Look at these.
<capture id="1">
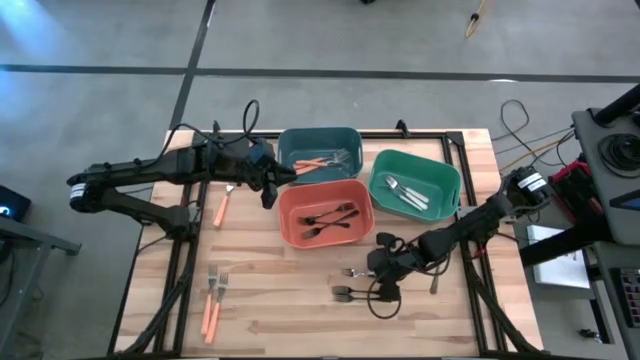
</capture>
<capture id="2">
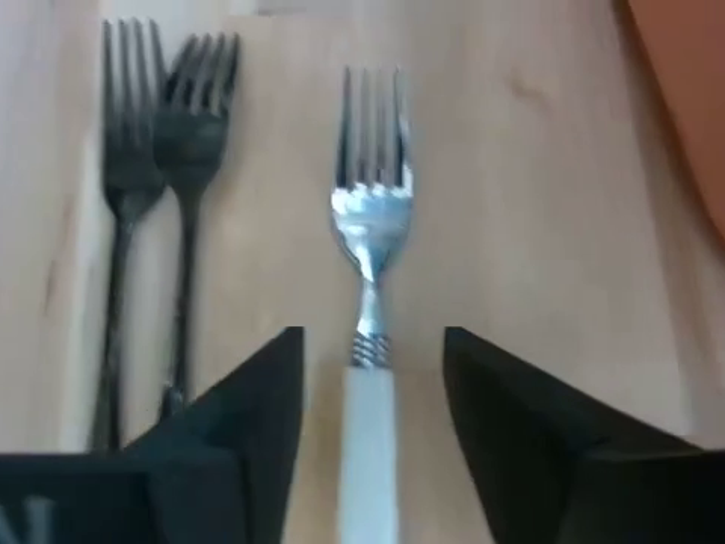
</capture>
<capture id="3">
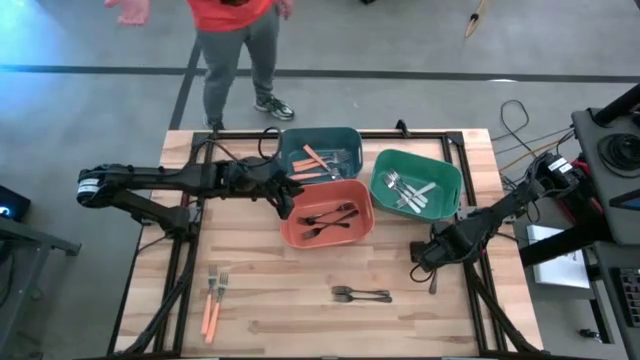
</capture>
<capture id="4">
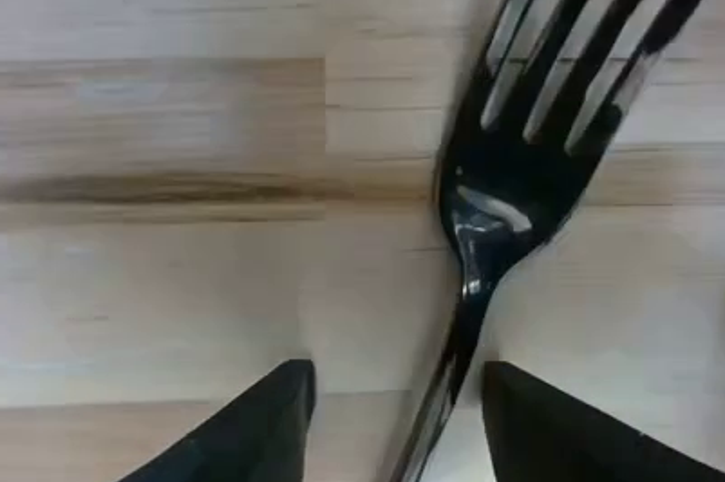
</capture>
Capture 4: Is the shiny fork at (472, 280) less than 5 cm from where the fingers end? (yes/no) yes
